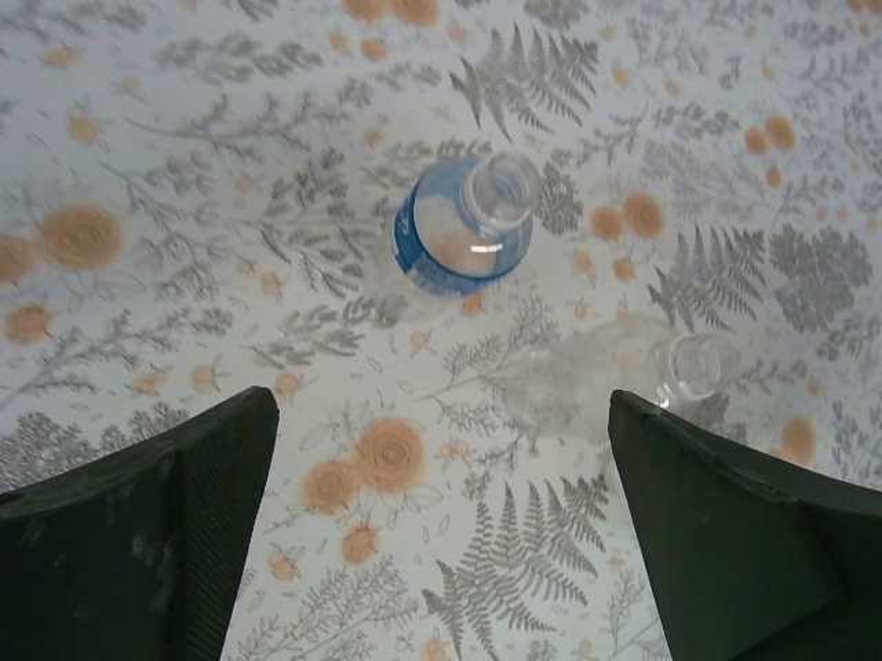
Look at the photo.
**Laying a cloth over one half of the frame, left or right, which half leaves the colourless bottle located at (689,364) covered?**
Right.

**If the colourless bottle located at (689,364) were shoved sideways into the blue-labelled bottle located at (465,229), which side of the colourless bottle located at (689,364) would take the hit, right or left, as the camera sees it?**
Left.

